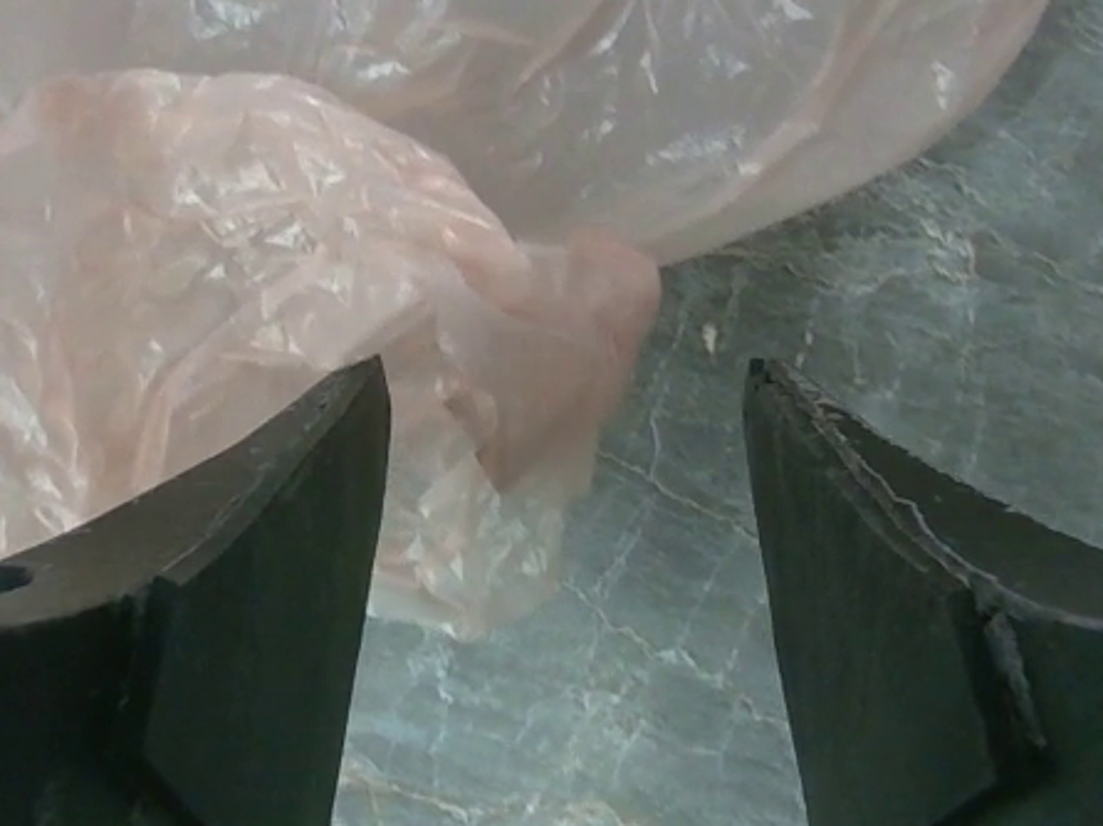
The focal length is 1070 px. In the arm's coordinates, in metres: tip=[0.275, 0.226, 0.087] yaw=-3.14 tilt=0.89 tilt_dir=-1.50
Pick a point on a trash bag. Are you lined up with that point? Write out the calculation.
Trash bag: pixel (191, 28)
Where the gripper would land if it went straight down: (582, 359)
Offset right in the picture ≈ -0.085 m
Offset up in the picture ≈ 0.066 m
Picture right, in the arm's axes = (cos(yaw), sin(yaw)) = (cos(-3.14), sin(-3.14)) = (-1.000, -0.002)
Picture up, in the arm's axes = (-sin(yaw), cos(yaw)) = (0.002, -1.000)
Move = offset right × picture right + offset up × picture up = -0.085 × (-1.000, -0.002) + 0.066 × (0.002, -1.000) = (0.085, -0.066) m
Target = tip + move = (0.275, 0.226) + (0.085, -0.066) = (0.360, 0.160) m
Distance to move = √(0.085² + (-0.066)²) = 0.108 m
Lined up (within 0.02 m)? 0.108 ≥ 0.02, so no
